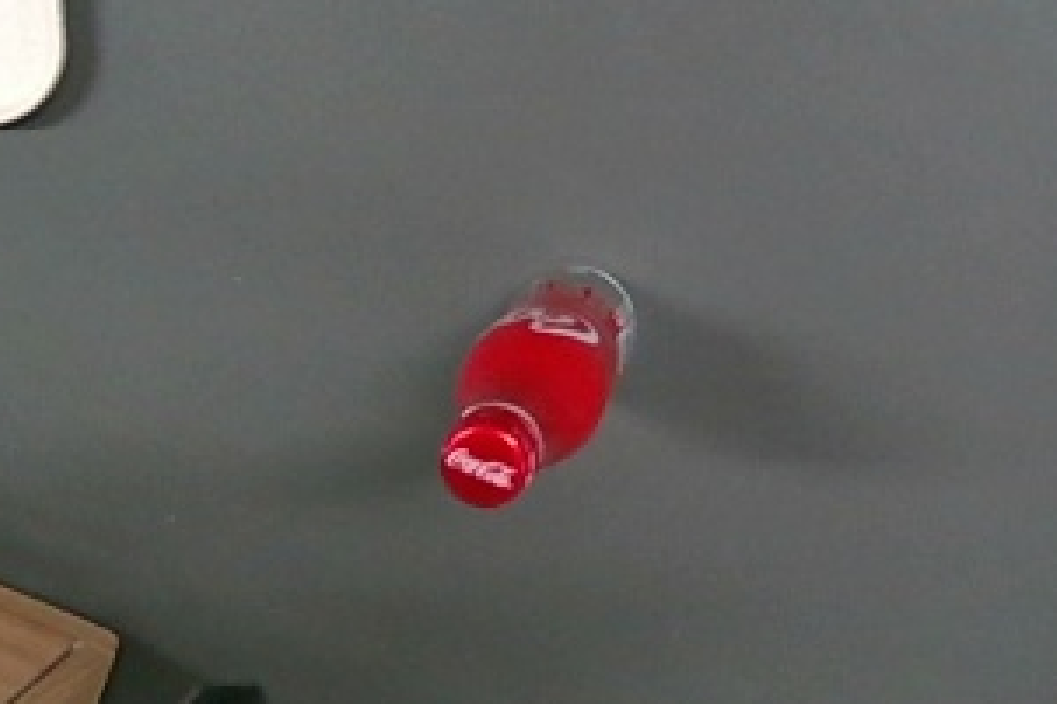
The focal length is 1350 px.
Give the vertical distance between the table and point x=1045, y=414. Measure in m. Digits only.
0.000

